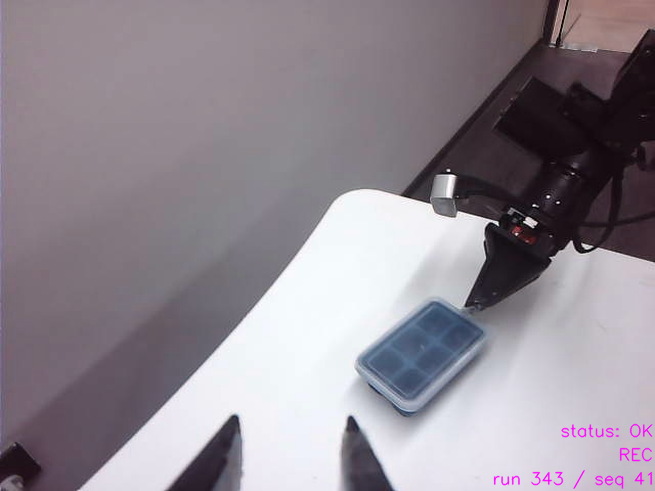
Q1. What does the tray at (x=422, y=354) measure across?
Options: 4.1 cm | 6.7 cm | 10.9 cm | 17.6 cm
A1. 6.7 cm

